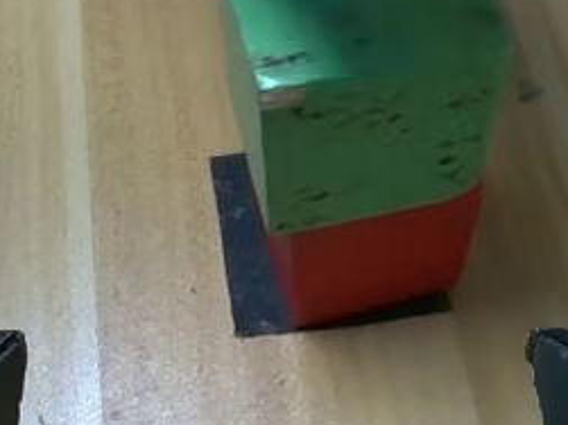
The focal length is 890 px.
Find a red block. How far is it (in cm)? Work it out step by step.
Position in the image: (365, 265)
Opposite edges: (280, 282), (472, 237)
Span in the image = sqrt((472 - 280)^2 + (282 - 237)^2) = 197 px
True span: about 4.1 cm
Distance from the camera = focal length * true span / span in the image = 890 * 4.1 / 197 = 18.5 cm
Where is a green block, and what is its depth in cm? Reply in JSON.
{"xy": [369, 50], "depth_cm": 14.1}
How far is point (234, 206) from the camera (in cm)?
22.6
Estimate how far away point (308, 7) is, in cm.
14.7
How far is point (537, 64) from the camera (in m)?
0.236
